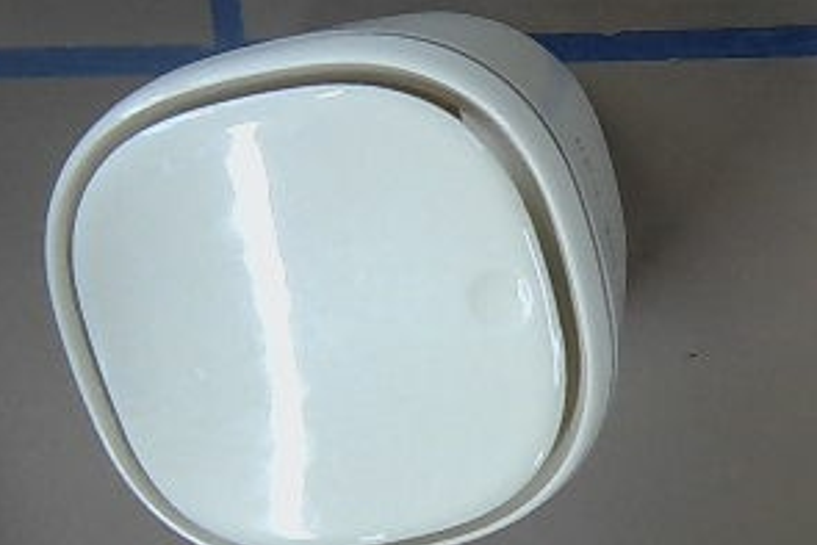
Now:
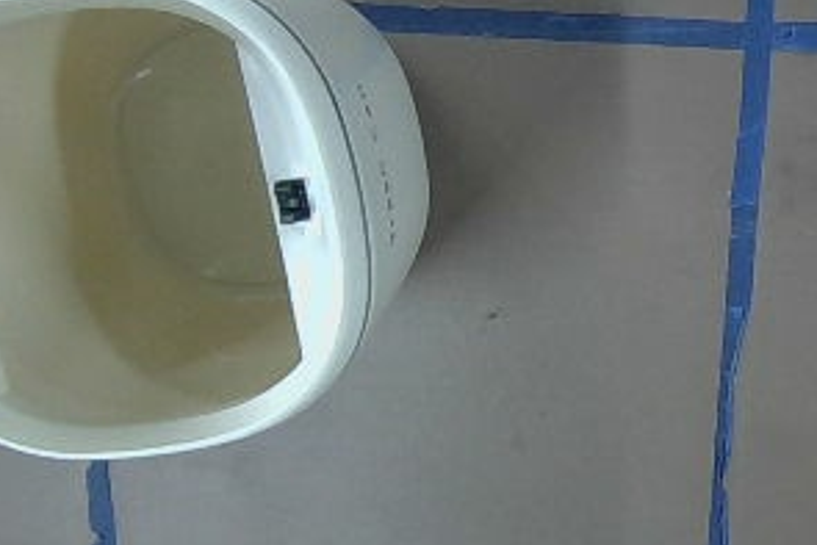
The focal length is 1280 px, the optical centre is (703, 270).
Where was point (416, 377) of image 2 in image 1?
[614, 425]
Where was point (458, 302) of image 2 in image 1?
[655, 344]
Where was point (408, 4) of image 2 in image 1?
[589, 30]
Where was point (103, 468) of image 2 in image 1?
hidden
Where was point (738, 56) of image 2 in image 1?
out of view
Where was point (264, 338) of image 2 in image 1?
hidden
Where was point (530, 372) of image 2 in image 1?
[734, 412]
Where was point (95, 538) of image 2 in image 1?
out of view
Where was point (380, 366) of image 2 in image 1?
hidden
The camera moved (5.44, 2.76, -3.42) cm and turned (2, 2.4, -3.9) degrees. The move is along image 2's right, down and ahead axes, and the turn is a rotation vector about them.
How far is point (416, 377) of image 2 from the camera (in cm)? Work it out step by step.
In image 1: (614, 425)
Lens distortion: small
With the camera's turn undone = (614, 425) rotated by (-2, -2.4, 3.9) degrees = (547, 463)
Disparity in x = 547 - 416 = 131 px
Pixels from centre = 547 - 703 = -156 px
Depth = (focal length · move right - pixels from centre · move ahead) / disparity = (1280 · 5.44 - (-156) · (-3.42)) / 131 = (6963.2 - 533.52) / 131 = 6429.68 / 131 = 49.1 cm
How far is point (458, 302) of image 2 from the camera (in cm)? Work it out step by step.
In image 1: (655, 344)
Lens distortion: small
With the camera's turn undone = (655, 344) rotated by (-2, -2.4, 3.9) degrees = (595, 384)
Disparity in x = 595 - 458 = 137 px
Pixels from centre = 595 - 703 = -108 px
Depth = (focal length · move right - pixels from centre · move ahead) / disparity = (1280 · 5.44 - (-108) · (-3.42)) / 137 = (6963.2 - 369.36) / 137 = 6593.84 / 137 = 48.1 cm
